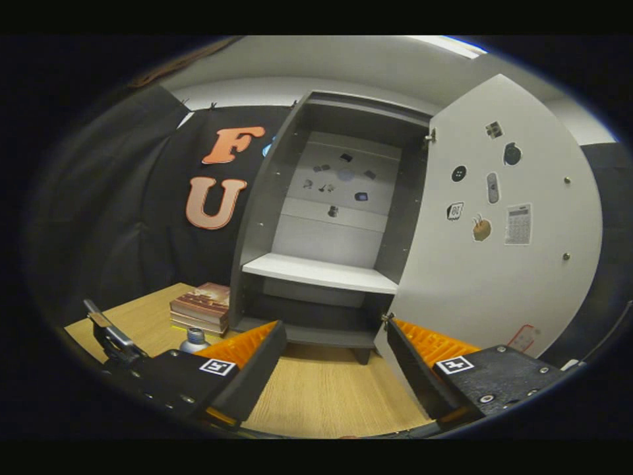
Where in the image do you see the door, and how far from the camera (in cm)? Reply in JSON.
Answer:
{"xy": [498, 256], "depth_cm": 9.9}

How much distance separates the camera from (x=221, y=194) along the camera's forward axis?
57.1 centimetres

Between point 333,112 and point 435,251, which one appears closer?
point 435,251

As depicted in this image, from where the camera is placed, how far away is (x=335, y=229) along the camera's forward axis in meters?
0.409

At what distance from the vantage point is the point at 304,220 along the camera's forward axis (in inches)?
16.13

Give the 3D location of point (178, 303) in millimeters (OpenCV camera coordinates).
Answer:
(-268, 139, 321)

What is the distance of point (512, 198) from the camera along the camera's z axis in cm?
9.1

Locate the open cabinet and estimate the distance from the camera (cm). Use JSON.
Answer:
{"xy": [327, 224], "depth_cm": 40.9}

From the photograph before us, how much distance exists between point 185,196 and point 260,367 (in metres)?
0.633

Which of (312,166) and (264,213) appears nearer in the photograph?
(264,213)

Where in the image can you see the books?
(202, 307)

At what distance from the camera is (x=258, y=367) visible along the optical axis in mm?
80

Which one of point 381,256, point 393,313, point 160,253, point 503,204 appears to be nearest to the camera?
point 503,204

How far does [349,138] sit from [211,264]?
0.530 meters

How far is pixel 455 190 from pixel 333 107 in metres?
0.244

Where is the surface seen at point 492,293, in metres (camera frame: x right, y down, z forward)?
(0.114, 0.042, 0.097)

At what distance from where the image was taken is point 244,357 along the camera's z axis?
86 mm

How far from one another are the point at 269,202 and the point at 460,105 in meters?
0.300

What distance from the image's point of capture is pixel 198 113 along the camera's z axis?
1.610ft

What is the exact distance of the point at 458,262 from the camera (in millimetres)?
146
